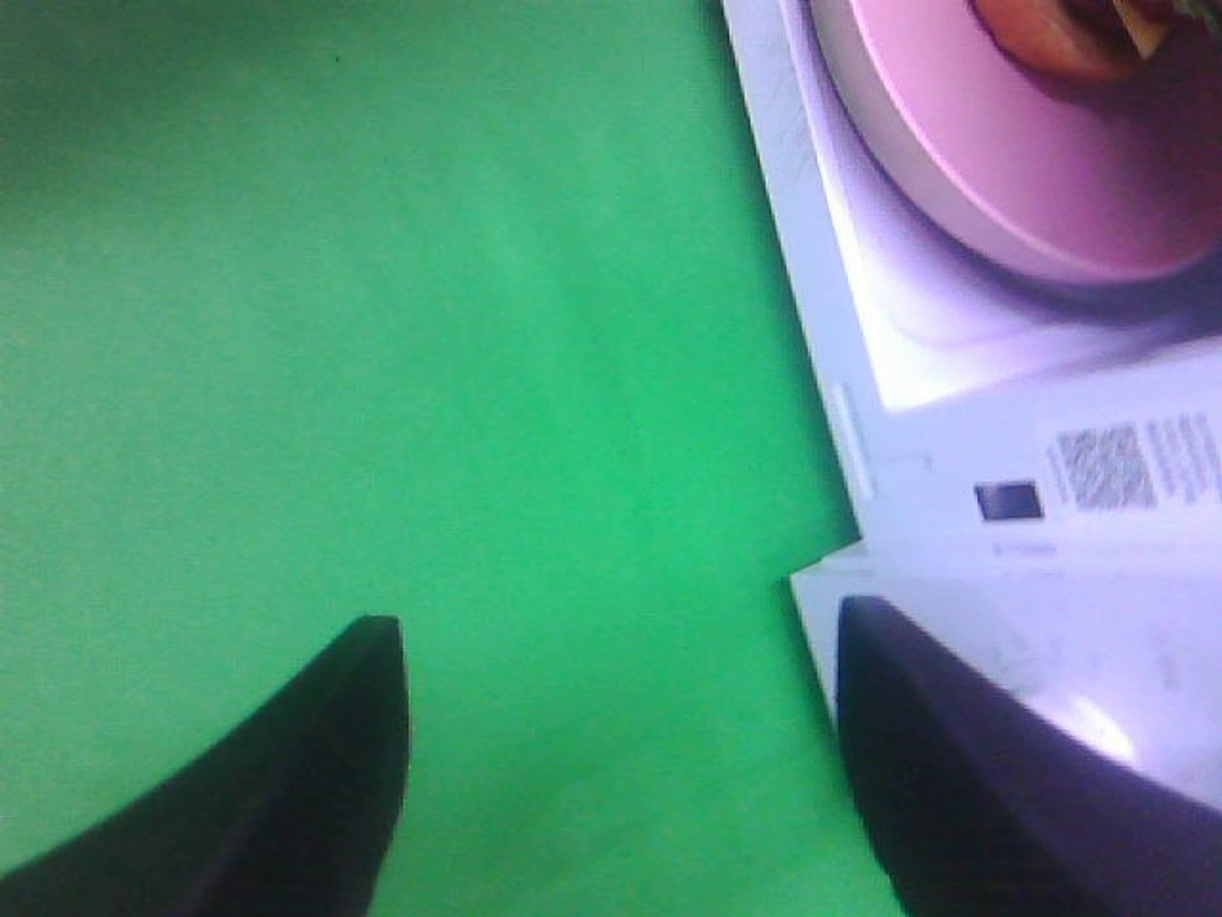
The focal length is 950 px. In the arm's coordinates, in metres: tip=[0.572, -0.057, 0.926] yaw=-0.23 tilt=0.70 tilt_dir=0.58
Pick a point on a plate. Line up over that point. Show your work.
Plate: at (993, 163)
Spot straight below the gripper: (295, 603)
Offset right in the image ≈ 0.202 m
Offset up in the image ≈ 0.143 m
Image right, in the arm's axes = (cos(yaw), sin(yaw)) = (cos(-0.23), sin(-0.23)) = (0.974, -0.228)
Image up, in the arm's axes = (-sin(yaw), cos(yaw)) = (0.228, 0.974)
Move = offset right · image right + offset up · image up = 0.202 · (0.974, -0.228) + 0.143 · (0.228, 0.974) = (0.229, 0.093) m
New position = tip + move = (0.572, -0.057) + (0.229, 0.093) = (0.801, 0.036) m
Distance to move = √(0.229² + 0.093²) = 0.247 m
Lined up before the move (within 0.02 m)? 0.247 ≥ 0.02, so no
